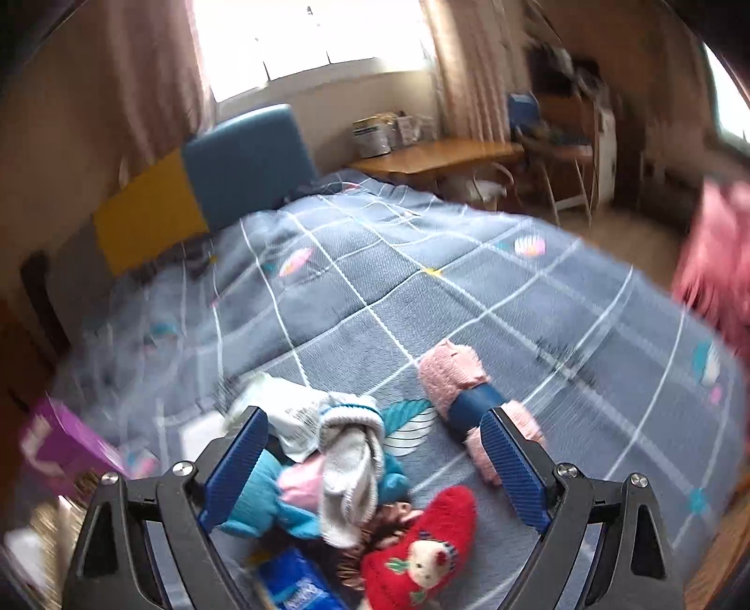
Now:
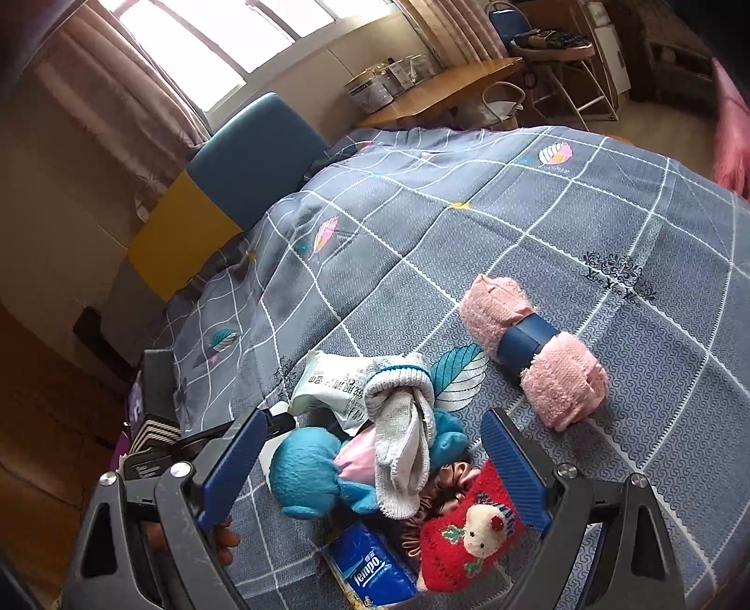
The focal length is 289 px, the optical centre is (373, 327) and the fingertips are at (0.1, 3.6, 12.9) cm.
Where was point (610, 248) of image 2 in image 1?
[561, 338]
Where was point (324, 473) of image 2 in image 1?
[267, 493]
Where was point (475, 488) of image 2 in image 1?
[417, 526]
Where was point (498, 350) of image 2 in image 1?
[450, 408]
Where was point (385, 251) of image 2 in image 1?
[351, 295]
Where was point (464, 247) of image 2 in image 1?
[428, 311]
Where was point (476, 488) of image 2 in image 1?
[418, 526]
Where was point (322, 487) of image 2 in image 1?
[264, 506]
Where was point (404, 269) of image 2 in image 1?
[367, 317]
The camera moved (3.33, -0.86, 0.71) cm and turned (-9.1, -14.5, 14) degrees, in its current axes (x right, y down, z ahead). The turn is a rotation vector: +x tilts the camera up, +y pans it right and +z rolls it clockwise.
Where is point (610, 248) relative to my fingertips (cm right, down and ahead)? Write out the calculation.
In image 1: (561, 338)
Lens distortion: too large to triangulate
Depth ≈ 18.6 cm
Right of the camera ≈ 21.3 cm
Down from the camera ≈ -7.1 cm
Offset = (right, down, depth) − fingertips = (21.3, -7.1, 18.6) − (0.1, 3.6, 12.9) = (21.2, -10.7, 5.7) cm
Between the fingers? no
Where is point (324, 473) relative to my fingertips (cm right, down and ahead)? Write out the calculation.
In image 1: (267, 493)
Lens distortion: too large to triangulate
Depth ≈ 18.3 cm
Right of the camera ≈ -3.5 cm
Down from the camera ≈ 10.3 cm
Offset = (right, down, depth) − fingertips = (-3.5, 10.3, 18.3) − (0.1, 3.6, 12.9) = (-3.6, 6.7, 5.4) cm
Between the fingers? no
